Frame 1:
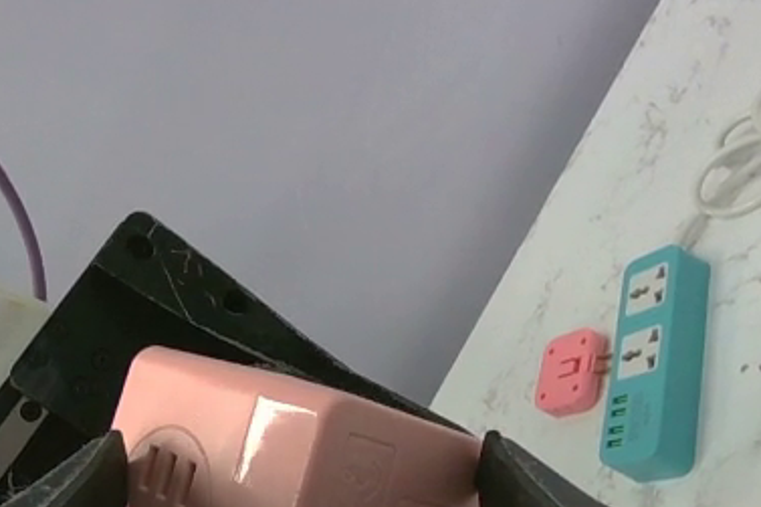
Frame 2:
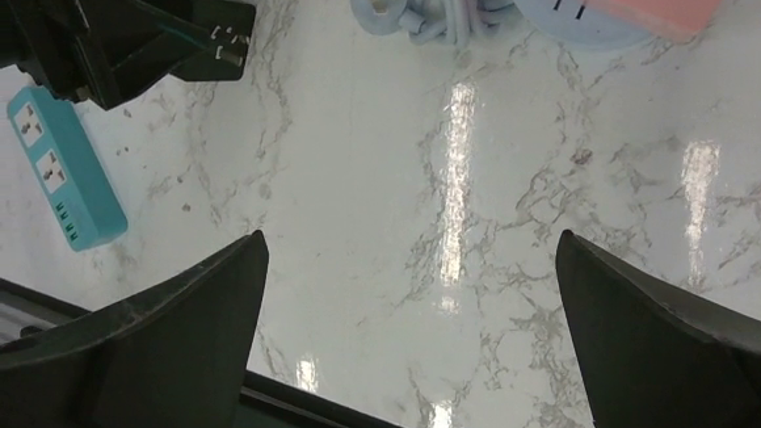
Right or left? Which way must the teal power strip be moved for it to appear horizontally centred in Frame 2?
Right
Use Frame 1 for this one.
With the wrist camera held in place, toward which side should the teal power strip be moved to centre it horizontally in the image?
Left
